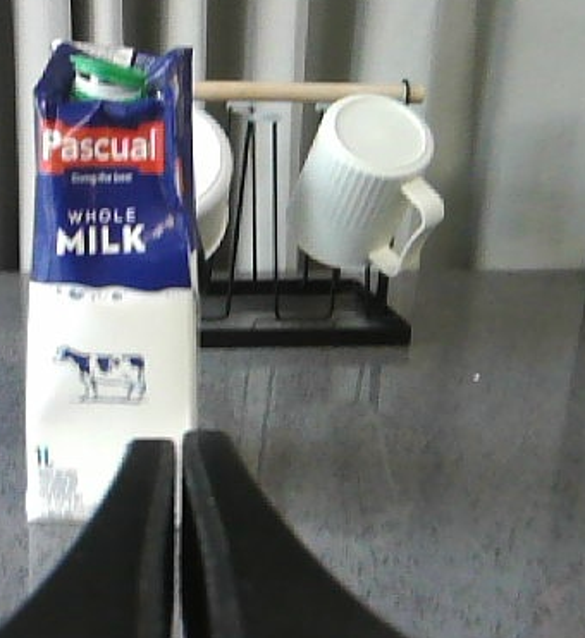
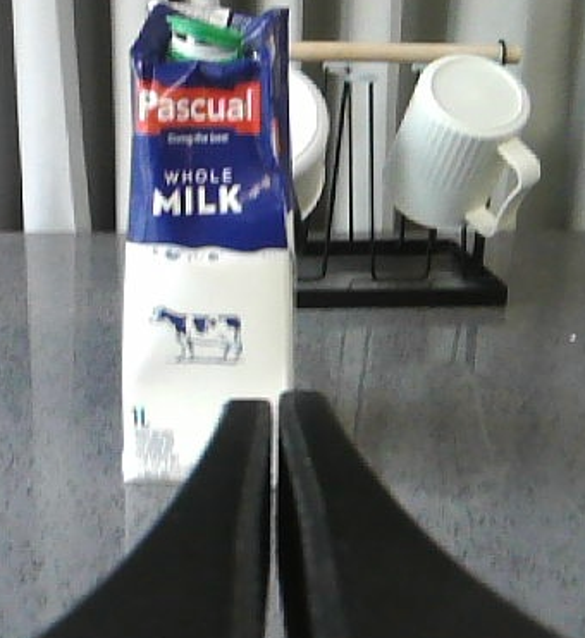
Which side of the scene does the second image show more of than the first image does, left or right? left
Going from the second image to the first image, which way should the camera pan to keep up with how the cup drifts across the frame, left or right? left
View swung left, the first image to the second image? yes
